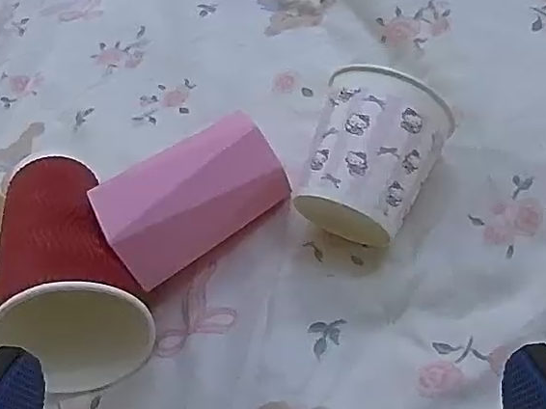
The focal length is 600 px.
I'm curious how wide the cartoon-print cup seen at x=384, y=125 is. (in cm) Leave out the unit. 5.6
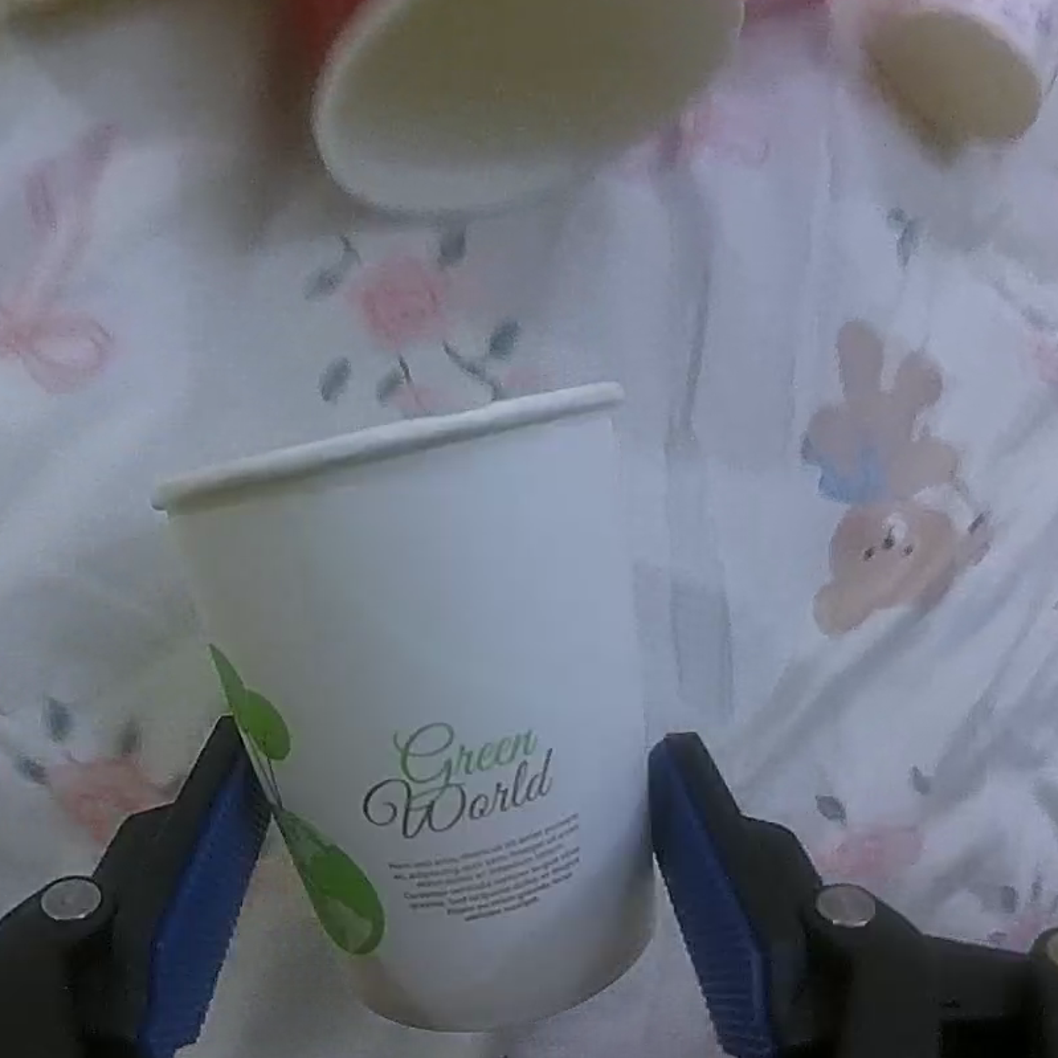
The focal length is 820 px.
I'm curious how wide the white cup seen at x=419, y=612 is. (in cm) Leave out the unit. 4.8
